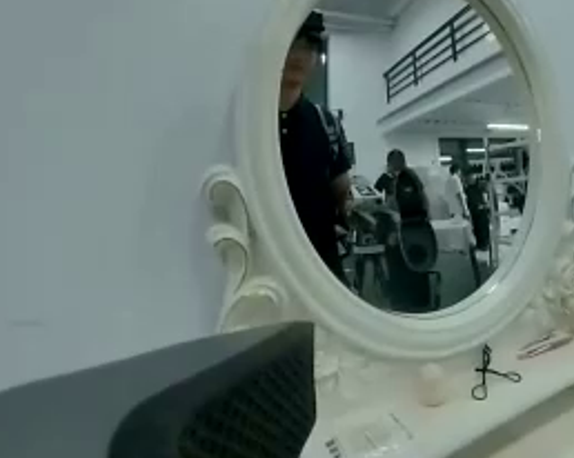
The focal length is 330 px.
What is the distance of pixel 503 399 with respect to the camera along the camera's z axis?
1.277 ft

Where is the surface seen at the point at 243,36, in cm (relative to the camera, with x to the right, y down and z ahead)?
(-7.5, -25.0, 43.4)

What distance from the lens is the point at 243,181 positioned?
41.4 centimetres

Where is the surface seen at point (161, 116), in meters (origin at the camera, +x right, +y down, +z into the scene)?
(-0.165, -0.132, 0.441)

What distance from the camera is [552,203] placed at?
476 mm

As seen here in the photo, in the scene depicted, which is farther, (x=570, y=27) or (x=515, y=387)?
(x=570, y=27)

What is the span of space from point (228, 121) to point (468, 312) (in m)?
0.44

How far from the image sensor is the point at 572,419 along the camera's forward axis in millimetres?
382

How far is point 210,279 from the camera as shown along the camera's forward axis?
1.518 ft

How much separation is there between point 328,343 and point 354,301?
6.6 centimetres

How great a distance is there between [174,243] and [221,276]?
0.229ft

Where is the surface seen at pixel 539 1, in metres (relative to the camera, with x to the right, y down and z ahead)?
(0.503, -0.499, 0.470)

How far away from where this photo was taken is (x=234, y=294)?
17.06 inches

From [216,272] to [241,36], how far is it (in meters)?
0.30

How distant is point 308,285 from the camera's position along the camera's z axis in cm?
42.8

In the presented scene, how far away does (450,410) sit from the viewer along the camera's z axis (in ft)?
1.34

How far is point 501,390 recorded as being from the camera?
40.7 centimetres

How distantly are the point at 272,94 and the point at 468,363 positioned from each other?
479 mm

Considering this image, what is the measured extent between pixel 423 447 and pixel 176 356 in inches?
16.12
